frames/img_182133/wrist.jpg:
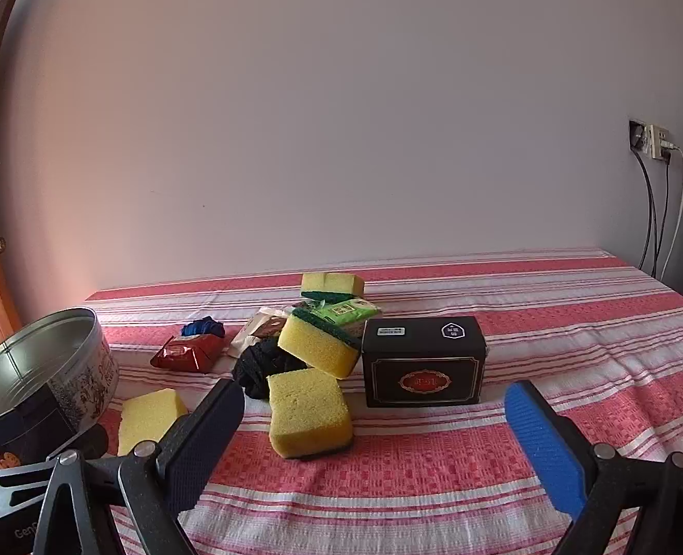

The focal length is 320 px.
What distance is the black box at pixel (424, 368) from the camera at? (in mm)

approx. 189 millimeters

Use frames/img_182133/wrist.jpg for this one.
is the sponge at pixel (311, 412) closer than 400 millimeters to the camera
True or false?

true

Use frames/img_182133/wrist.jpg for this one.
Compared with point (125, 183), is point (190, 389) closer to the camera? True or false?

true

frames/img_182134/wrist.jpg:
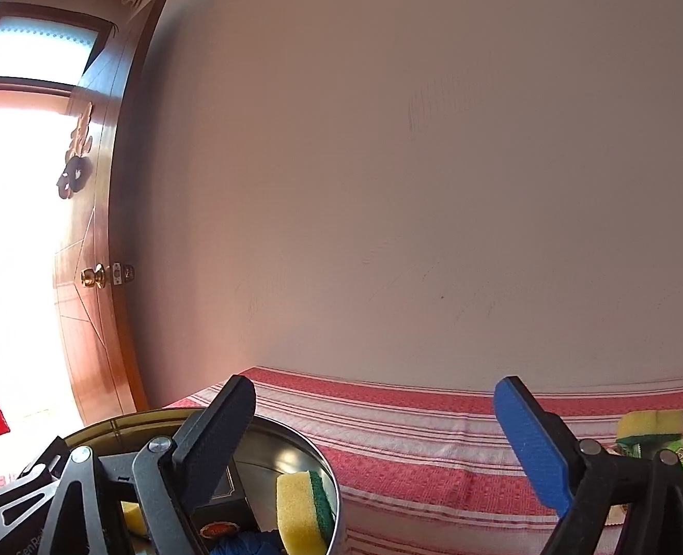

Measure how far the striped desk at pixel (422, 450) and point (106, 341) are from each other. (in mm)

approx. 995 millimeters

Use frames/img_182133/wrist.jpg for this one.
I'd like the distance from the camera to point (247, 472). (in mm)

approx. 164 millimeters

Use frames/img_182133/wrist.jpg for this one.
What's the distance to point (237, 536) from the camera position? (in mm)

approx. 120 millimeters

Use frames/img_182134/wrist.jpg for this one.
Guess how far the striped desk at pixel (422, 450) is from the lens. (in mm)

approx. 269 millimeters

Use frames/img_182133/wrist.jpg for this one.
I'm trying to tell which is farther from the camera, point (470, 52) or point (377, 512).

point (470, 52)

